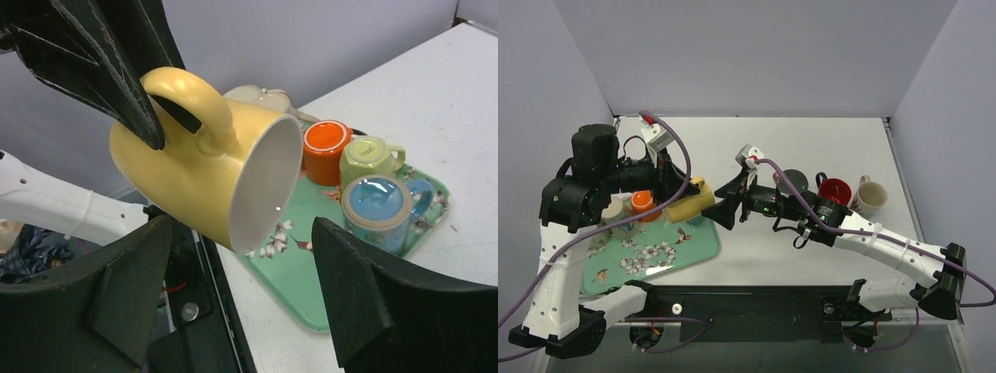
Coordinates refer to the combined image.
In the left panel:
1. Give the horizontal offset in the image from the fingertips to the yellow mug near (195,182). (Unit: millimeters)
Just about 21 millimeters left.
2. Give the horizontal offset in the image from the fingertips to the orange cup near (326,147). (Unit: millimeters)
Just about 129 millimeters right.
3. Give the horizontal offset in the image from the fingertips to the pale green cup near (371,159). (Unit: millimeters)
Just about 172 millimeters right.
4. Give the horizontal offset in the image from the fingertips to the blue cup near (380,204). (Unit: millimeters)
Just about 164 millimeters right.
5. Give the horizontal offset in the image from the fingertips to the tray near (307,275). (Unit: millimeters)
Just about 95 millimeters right.
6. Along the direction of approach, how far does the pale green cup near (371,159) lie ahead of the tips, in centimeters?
Around 21.3 centimeters forward.
